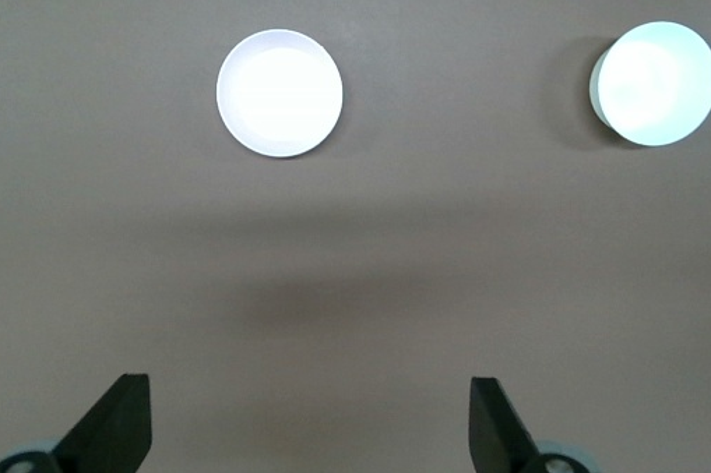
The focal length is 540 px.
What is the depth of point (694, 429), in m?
0.63
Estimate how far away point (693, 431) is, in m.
0.63
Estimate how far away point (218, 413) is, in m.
0.60
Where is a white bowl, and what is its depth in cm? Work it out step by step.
Location: (654, 80)
Edge pixels: (613, 127), (701, 39)
Size in the image = sqrt((701 - 613)**2 + (127 - 39)**2) = 124 px
True size ~ 11.9 cm
Depth = focal length * true size / size in the image = 540 * 11.9 / 124 = 51.8 cm
